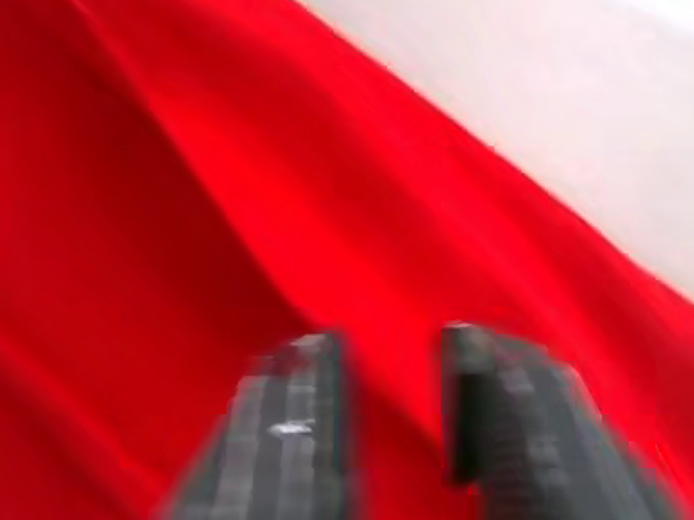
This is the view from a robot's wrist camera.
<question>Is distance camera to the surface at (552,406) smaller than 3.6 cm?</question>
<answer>No</answer>
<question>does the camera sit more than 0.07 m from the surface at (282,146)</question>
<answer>Yes</answer>
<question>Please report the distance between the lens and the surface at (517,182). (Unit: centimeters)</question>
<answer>15.7</answer>
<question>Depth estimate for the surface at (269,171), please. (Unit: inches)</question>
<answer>6.1</answer>
